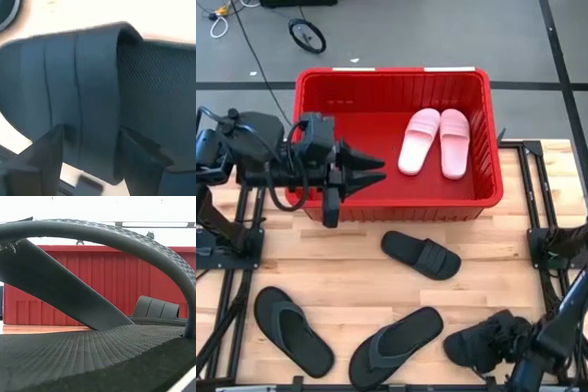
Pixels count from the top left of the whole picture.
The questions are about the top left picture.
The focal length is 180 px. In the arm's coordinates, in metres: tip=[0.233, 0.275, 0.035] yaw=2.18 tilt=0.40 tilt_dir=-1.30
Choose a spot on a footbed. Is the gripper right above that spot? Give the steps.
Footbed: at (185, 93)
Going straight down, the gripper lands at: (92, 128)
Gap right in the image ≈ 0.051 m
Gap up in the image ≈ 0.021 m
Image right, in the arm's axes = (cos(yaw), sin(yaw)) = (cos(2.18), sin(2.18)) = (-0.572, 0.820)
Image up, in the arm's axes = (-sin(yaw), cos(yaw)) = (-0.820, -0.572)
Move = gap right * image right + gap up * image up = 0.051 * (-0.572, 0.820) + 0.021 * (-0.820, -0.572) = (-0.046, 0.030) m
Target = tip + move = (0.233, 0.275) + (-0.046, 0.030) = (0.187, 0.305) m
Length of the move = sqrt((-0.046)^2 + 0.030^2) = 0.055 m
Lined up (within 0.02 m)? 0.055 >= 0.02, so no
